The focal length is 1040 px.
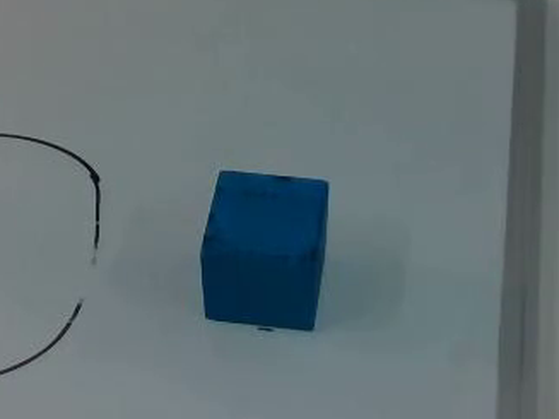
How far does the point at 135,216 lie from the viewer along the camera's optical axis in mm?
519

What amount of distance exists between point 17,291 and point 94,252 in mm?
41

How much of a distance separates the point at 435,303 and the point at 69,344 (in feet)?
0.55

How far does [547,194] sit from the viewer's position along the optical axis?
53.0cm

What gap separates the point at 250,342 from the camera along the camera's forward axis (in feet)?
1.52

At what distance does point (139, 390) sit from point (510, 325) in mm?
168

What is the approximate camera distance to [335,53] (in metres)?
0.60

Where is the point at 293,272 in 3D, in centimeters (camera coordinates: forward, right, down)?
(43.6, 0.6, 2.7)

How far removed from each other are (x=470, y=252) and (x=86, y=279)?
0.602ft

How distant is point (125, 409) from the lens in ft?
1.45

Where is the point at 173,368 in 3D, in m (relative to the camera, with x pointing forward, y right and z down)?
(0.455, -0.047, 0.070)

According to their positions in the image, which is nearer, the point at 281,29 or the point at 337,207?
the point at 337,207

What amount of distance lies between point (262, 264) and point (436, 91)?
0.19 metres

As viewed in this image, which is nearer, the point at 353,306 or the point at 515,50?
the point at 353,306

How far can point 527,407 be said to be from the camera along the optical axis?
437 mm

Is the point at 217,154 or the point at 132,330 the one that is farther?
the point at 217,154

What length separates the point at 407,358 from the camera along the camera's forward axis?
455 millimetres

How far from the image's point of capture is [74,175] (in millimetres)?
541

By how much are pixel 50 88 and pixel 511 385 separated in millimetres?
305

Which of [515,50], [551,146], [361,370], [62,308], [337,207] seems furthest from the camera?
[515,50]

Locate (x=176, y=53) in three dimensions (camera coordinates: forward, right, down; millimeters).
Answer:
(607, -59, -89)

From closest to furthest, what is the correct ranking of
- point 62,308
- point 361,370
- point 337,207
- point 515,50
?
point 361,370 < point 62,308 < point 337,207 < point 515,50

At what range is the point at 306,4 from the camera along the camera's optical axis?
2.090ft
